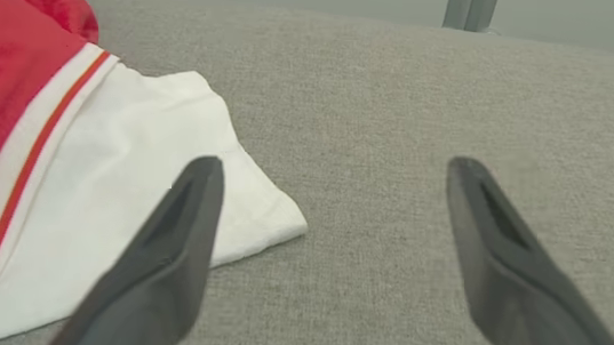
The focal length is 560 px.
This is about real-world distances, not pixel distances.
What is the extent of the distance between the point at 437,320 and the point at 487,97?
180mm

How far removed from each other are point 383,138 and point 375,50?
0.12 m

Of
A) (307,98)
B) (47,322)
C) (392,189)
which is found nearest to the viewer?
(47,322)

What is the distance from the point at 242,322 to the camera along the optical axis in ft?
0.68

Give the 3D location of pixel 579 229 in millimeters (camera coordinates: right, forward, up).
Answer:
(126, 257, -26)

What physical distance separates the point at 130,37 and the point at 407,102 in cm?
18.5

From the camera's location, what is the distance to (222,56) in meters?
0.35

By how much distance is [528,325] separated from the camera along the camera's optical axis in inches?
2.92

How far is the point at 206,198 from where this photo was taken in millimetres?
96

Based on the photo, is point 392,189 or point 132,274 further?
point 392,189

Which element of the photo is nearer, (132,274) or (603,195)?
(132,274)

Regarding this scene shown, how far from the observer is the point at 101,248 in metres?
0.22

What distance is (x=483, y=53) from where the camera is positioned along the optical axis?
41.4cm

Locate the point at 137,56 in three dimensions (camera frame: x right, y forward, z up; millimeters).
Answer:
(-104, 344, 72)

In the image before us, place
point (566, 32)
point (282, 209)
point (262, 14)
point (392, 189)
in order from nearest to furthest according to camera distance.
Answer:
1. point (282, 209)
2. point (392, 189)
3. point (262, 14)
4. point (566, 32)

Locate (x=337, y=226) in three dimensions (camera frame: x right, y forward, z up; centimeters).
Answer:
(1.4, 24.4, -2.3)

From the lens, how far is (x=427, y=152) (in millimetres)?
292

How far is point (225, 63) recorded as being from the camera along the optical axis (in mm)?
346

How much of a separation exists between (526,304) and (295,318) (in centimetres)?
14.2

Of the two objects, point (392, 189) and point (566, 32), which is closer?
point (392, 189)

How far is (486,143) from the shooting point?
304mm

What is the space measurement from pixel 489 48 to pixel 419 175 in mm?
200

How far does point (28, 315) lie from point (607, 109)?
34.1cm
